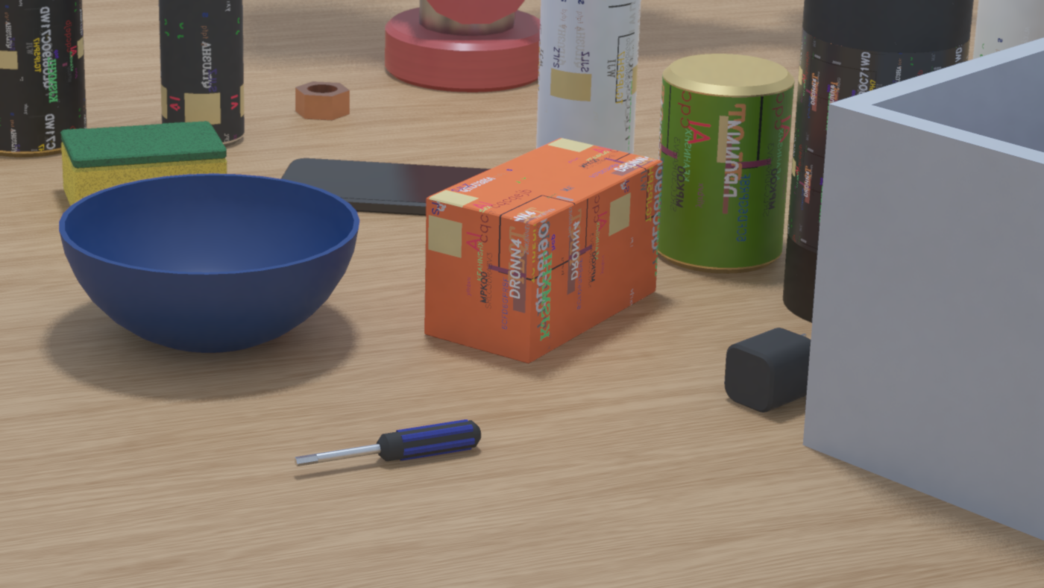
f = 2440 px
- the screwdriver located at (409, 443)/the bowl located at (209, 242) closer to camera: the screwdriver
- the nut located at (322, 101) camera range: 162 cm
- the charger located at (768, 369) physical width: 4 cm
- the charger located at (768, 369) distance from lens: 119 cm
